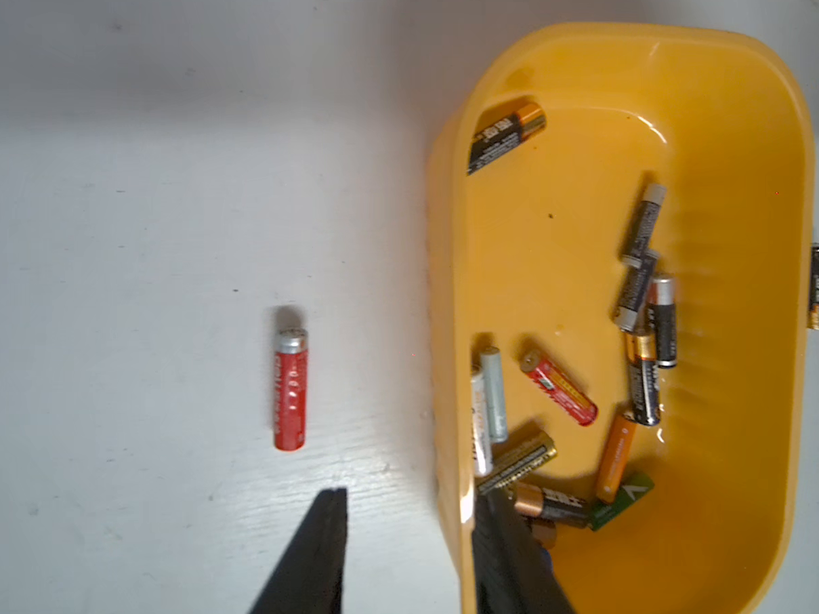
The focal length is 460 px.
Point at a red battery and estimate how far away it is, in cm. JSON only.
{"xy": [291, 390], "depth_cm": 19.1}
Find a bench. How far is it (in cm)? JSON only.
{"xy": [51, 203], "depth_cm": 17.1}
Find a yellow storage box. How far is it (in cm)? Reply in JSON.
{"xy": [557, 246], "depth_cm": 23.1}
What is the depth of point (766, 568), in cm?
20.7
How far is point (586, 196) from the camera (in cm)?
23.3
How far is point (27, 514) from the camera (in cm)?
17.9
